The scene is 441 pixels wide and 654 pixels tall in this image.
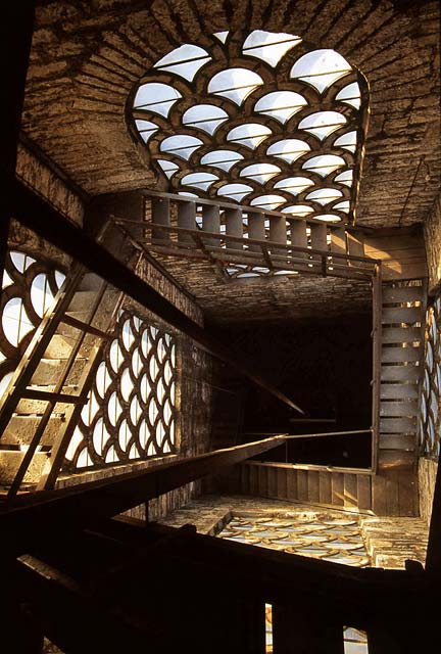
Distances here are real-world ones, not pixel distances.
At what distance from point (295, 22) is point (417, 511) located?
705 centimetres

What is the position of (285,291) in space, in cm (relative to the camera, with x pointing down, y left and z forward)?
(-63, -116, 859)

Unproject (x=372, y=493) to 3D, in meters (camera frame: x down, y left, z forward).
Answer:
(2.70, -2.47, 7.78)

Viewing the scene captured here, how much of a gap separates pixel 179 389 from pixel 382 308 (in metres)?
3.93

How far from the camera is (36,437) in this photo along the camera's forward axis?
139 inches

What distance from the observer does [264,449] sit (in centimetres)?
359

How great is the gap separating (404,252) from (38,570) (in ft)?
16.4

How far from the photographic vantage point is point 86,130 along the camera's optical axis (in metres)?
3.79

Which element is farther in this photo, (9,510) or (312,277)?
(312,277)

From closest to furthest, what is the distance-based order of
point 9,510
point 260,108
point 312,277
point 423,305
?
point 9,510 < point 260,108 < point 423,305 < point 312,277

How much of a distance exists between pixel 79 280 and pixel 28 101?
4.53 ft

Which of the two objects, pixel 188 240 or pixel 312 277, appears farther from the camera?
pixel 312 277

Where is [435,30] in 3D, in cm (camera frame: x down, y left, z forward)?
(-57, -41, 92)

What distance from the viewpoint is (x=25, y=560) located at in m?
1.28

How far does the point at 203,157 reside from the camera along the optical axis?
15.9 feet

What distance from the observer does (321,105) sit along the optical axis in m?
3.97

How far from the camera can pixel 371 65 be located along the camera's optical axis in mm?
2846

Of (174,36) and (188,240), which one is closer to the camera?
(174,36)

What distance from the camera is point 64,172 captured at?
4547 millimetres

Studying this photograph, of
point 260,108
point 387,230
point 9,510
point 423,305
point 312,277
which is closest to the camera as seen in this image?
point 9,510

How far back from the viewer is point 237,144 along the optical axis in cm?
459

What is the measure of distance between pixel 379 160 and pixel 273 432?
8.60 metres

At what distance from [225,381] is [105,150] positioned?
8.02 metres
